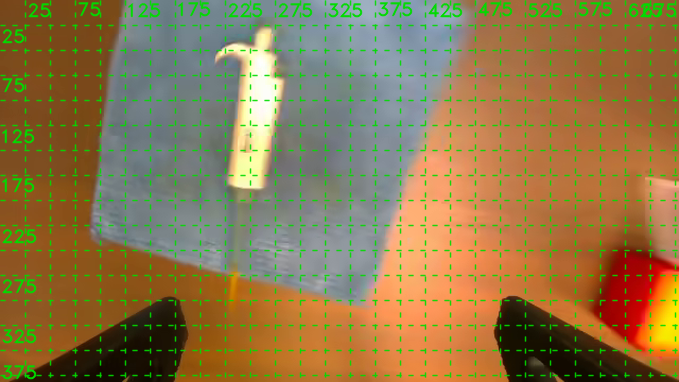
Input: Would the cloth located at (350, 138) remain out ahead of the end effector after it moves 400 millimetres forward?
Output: No.
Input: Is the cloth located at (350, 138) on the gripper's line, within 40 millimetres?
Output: Yes.
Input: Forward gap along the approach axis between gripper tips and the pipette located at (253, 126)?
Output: 215 millimetres.
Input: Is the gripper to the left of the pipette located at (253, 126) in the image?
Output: No.
